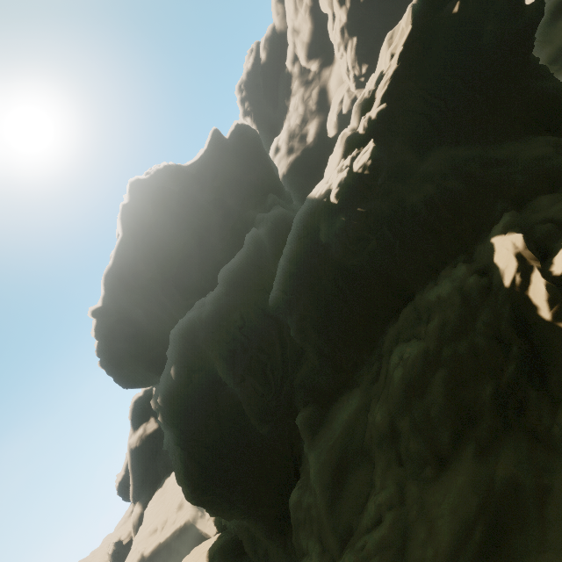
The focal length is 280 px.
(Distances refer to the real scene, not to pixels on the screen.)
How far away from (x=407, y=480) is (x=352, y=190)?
1615cm

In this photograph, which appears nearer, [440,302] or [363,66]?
[440,302]

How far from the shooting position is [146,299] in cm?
4044

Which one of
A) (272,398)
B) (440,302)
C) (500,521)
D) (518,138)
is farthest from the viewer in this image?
(272,398)

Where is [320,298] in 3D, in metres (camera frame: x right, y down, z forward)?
(2.88, 1.26, 20.72)

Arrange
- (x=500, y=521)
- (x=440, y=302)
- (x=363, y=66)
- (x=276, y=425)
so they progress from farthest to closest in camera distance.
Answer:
(x=363, y=66) → (x=276, y=425) → (x=440, y=302) → (x=500, y=521)

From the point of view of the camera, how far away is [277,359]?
75.7 ft

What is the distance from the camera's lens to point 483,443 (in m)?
10.7

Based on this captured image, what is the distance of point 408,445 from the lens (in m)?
12.9

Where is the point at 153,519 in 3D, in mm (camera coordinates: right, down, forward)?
(-33533, 62572, 73750)

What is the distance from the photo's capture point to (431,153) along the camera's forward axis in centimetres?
1889

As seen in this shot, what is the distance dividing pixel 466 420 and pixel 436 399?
4.10 feet

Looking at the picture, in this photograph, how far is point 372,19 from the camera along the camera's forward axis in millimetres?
52406

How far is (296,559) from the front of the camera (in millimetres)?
22406

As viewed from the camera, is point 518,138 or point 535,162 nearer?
point 535,162

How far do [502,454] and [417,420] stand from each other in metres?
3.28

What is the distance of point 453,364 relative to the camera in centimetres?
1245

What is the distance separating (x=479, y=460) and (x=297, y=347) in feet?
51.8

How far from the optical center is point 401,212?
1675 centimetres

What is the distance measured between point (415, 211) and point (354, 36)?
58.3m

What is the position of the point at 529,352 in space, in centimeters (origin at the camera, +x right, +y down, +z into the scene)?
(931, 269, 1055)

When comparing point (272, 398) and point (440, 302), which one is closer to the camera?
point (440, 302)

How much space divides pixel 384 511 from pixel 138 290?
3807 cm
